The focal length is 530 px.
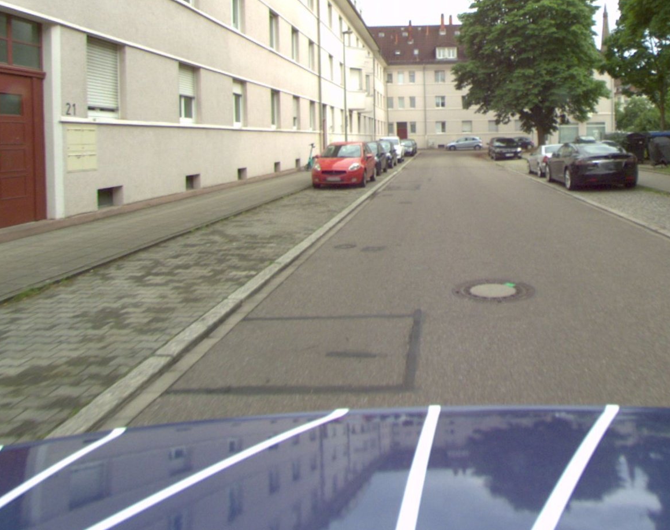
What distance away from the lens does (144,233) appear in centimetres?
997

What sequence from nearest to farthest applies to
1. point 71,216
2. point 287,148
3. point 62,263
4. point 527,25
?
point 62,263
point 71,216
point 287,148
point 527,25

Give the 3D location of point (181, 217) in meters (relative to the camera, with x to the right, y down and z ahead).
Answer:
(-3.06, -1.05, 11.73)

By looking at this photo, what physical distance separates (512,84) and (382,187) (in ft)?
88.9

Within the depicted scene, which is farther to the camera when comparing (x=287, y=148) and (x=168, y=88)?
(x=287, y=148)

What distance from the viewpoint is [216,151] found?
50.2 feet

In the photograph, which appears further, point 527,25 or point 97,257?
point 527,25

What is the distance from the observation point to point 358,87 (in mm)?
35693

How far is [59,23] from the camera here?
29.6 ft

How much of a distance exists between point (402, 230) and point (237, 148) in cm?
871

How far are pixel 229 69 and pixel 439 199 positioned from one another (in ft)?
24.3

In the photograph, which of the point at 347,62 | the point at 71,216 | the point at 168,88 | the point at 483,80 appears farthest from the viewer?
the point at 483,80

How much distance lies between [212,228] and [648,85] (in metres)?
24.3

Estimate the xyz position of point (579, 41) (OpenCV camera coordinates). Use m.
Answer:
(19.32, -17.16, 36.51)

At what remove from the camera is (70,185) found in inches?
388

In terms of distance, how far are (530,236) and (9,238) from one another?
26.1 ft

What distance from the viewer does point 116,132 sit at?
10841mm

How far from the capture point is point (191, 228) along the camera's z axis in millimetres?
10503

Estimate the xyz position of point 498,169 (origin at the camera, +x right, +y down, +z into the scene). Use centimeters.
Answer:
(832, -462, 2534)

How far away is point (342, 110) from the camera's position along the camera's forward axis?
3274 centimetres

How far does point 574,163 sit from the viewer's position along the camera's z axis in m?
13.5

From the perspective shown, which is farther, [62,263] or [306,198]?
[306,198]

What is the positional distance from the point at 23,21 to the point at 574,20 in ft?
127
